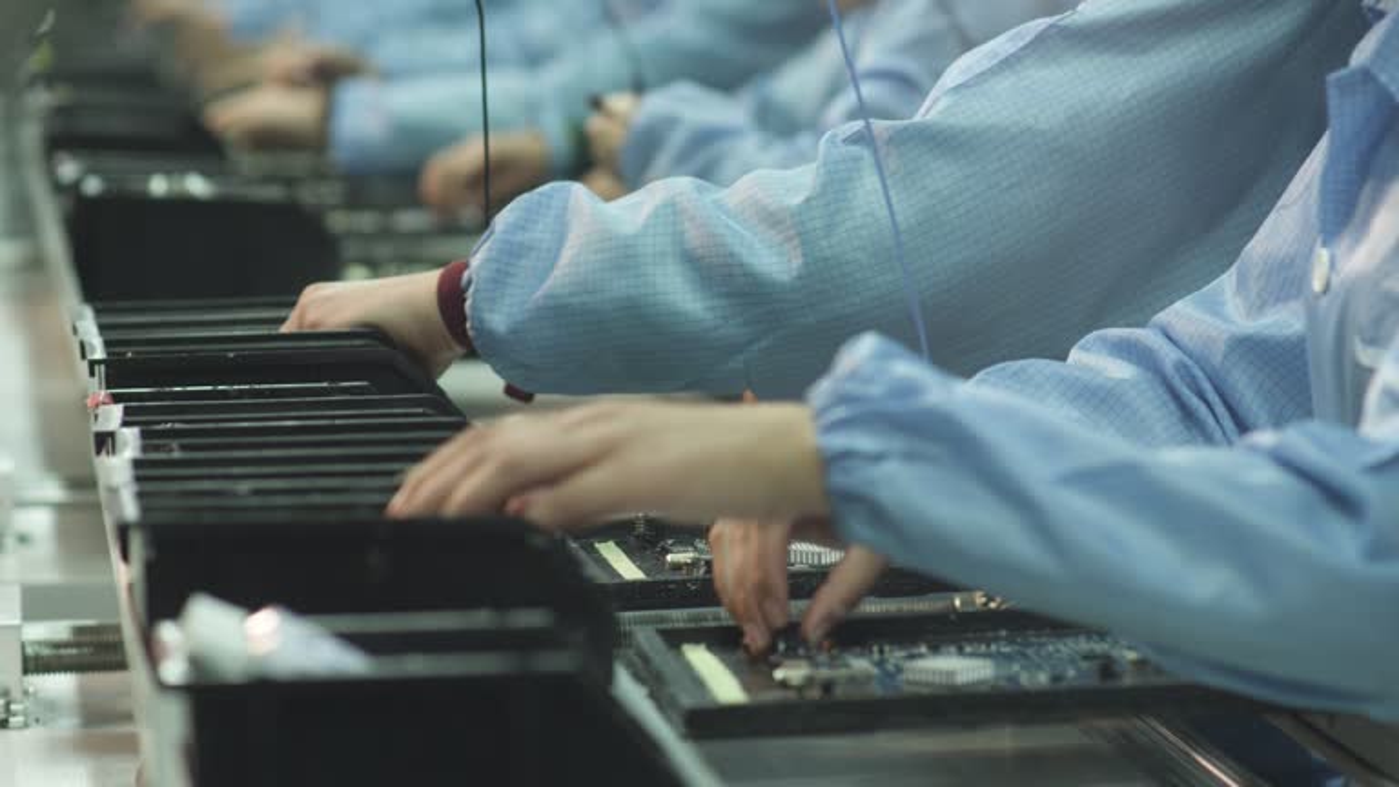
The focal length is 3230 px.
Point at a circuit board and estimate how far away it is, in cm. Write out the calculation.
Position in the image: (904, 676)
Edge pixels: (647, 676), (1237, 698)
Apparent size = sqrt((1237 - 647)^2 + (698 - 676)^2) = 590 px
Actual size: about 22.7 cm
Distance = focal length * actual size / apparent size = 3230 * 22.7 / 590 = 124.3 cm
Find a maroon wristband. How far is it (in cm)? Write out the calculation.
Position in the image: (459, 316)
Edge pixels: (439, 274), (525, 403)
Apparent size = sqrt((525 - 439)^2 + (403 - 274)^2) = 155 px
Actual size: about 7.9 cm
Distance = focal length * actual size / apparent size = 3230 * 7.9 / 155 = 164.6 cm
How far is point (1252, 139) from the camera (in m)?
1.714
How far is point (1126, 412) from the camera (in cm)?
148.9
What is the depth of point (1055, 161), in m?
1.684
